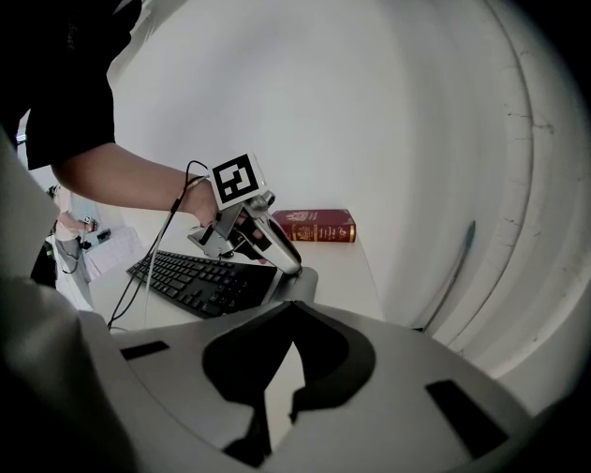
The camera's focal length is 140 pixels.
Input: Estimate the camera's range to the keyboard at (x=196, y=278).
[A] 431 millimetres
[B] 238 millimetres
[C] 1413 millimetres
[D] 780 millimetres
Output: [B]
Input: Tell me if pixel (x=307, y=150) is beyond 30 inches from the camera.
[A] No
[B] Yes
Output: [A]
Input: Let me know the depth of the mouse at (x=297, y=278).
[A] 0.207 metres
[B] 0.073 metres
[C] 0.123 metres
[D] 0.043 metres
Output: [A]
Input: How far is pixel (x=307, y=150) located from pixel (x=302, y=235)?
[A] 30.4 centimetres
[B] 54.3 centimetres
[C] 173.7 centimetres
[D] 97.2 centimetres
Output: [A]
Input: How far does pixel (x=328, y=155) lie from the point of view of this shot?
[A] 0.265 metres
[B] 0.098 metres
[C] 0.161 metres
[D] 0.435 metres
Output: [D]
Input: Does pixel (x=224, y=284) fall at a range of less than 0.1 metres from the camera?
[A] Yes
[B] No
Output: [B]
